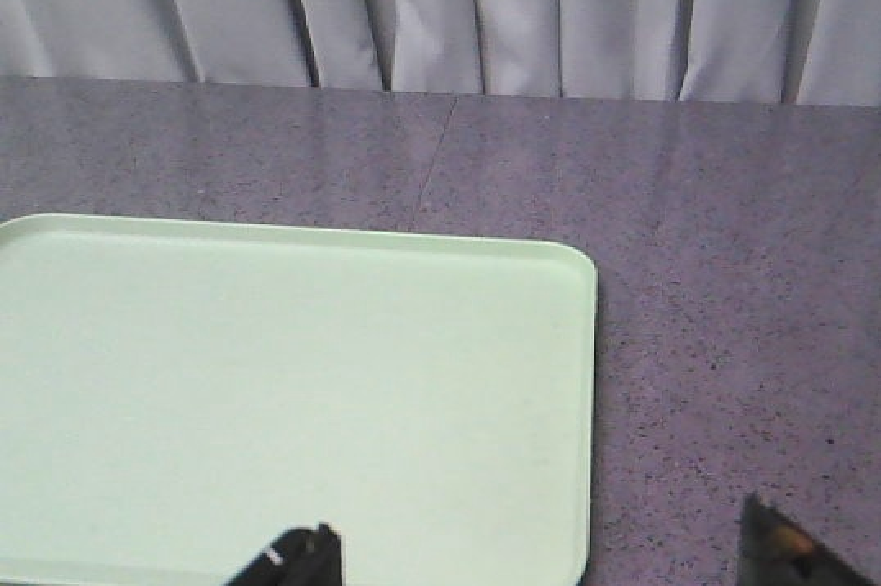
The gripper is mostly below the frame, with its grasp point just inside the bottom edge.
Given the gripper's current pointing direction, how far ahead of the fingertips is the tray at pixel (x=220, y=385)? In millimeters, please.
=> 274
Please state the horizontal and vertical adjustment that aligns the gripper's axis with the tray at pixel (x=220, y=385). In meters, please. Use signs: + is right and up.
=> (-0.154, -0.083)
